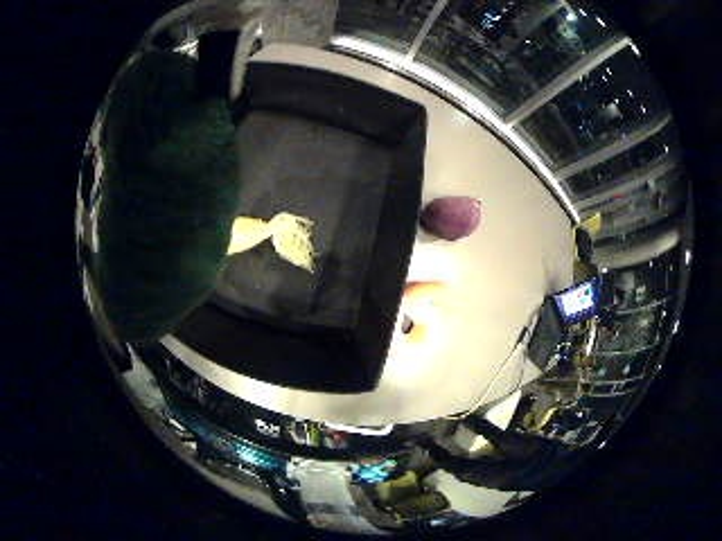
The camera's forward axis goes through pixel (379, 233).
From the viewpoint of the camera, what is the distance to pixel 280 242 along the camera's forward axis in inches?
9.13

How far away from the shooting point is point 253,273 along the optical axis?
226 mm

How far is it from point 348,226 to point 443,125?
42.2 cm

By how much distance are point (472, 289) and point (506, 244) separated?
0.651ft

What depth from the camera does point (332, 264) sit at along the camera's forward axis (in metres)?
0.272

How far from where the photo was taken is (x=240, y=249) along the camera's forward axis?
0.205m

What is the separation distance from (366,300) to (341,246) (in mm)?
99

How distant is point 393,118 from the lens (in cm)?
27.6

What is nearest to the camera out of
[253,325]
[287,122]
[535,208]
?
[253,325]

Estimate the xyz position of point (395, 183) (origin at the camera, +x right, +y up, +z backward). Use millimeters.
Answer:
(21, 72, -284)

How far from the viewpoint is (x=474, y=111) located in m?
1.292

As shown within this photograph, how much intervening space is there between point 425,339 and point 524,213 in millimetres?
572

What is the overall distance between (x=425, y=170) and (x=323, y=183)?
9.29 inches

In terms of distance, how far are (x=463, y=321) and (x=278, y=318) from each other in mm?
379

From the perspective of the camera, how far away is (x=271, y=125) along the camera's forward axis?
0.282 metres

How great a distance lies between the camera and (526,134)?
5.047 feet

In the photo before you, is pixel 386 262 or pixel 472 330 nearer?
pixel 386 262

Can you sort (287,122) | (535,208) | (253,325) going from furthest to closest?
(535,208)
(287,122)
(253,325)

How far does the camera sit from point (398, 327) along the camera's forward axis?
0.261m

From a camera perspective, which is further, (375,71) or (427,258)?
(375,71)

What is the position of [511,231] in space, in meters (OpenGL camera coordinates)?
(0.405, -0.017, -0.459)

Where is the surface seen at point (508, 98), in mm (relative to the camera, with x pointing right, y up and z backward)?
(1514, 1548, -1401)

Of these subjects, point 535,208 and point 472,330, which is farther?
point 535,208
